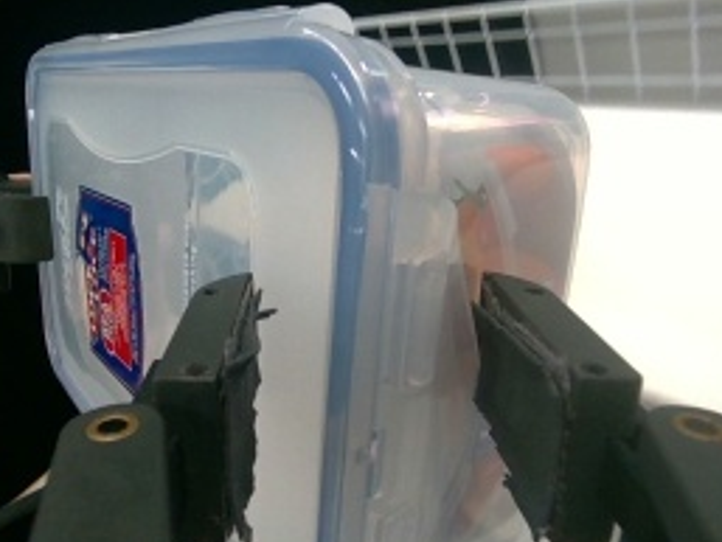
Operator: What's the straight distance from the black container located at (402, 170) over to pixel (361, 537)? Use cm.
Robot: no black container in view
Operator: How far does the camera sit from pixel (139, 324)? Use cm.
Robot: 18.9cm
